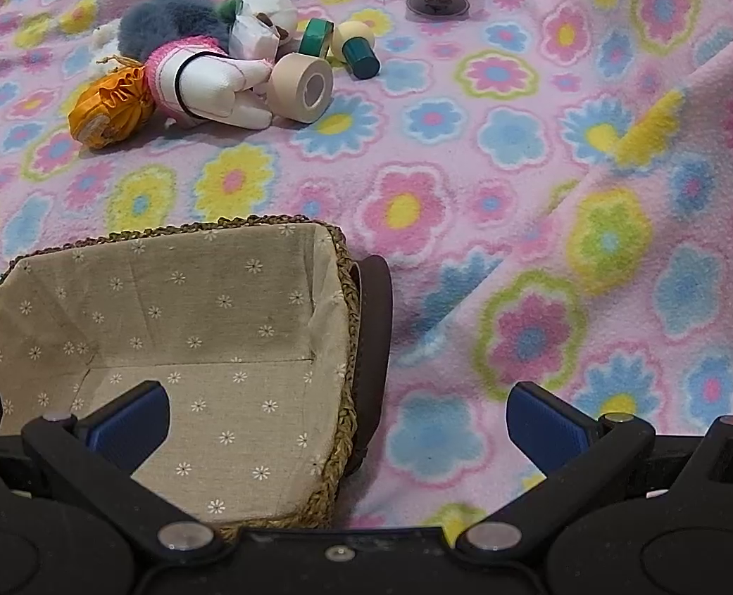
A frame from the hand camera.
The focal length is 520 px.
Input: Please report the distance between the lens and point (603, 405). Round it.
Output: Close to 28cm.
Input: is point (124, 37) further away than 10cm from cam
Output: Yes.
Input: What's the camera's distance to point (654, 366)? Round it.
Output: Around 28cm.
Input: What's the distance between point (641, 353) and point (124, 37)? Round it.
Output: Around 42cm.
